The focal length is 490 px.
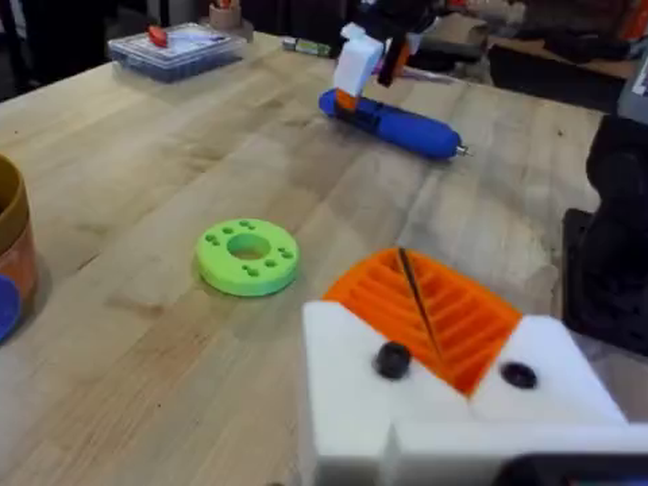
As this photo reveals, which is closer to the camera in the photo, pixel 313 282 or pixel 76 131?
pixel 313 282

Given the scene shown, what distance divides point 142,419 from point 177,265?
149mm

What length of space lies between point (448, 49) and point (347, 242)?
1.158 meters

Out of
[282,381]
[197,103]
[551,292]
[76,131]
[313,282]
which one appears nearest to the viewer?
[282,381]

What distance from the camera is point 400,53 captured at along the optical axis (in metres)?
0.598

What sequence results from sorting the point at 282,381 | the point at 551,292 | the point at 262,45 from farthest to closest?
the point at 262,45
the point at 551,292
the point at 282,381

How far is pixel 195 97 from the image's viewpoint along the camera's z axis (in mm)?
707

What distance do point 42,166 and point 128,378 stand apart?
0.311 m

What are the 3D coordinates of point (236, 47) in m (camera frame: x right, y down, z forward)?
(-0.153, -0.340, 0.851)

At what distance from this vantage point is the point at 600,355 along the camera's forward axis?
0.408 metres

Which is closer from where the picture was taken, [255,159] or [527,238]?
[527,238]

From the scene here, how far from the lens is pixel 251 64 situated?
85.6cm

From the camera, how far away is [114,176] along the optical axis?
515 millimetres

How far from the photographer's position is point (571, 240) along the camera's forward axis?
1.683 feet

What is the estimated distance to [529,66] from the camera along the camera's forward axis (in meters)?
1.886

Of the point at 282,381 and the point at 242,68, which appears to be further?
the point at 242,68

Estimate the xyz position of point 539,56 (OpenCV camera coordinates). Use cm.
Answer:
(79.9, -69.8, 192.1)

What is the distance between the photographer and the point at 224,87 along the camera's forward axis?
755 millimetres

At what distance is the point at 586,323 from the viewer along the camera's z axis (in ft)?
1.376

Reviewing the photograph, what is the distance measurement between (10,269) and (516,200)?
51.8cm

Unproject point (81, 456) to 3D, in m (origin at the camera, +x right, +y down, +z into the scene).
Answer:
(-0.141, 0.125, 0.274)

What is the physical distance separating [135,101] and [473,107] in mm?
524

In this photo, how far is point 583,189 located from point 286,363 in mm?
472
